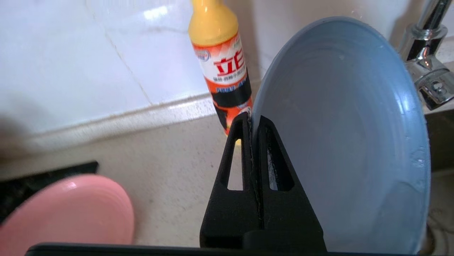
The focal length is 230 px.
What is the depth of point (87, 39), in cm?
33.2
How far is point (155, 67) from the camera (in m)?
0.370
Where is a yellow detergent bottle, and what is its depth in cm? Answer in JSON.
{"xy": [213, 25], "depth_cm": 25.2}
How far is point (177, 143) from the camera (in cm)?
40.0
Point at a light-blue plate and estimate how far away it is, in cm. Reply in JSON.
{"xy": [338, 100], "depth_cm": 18.9}
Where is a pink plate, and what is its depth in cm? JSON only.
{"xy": [79, 212], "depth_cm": 35.6}
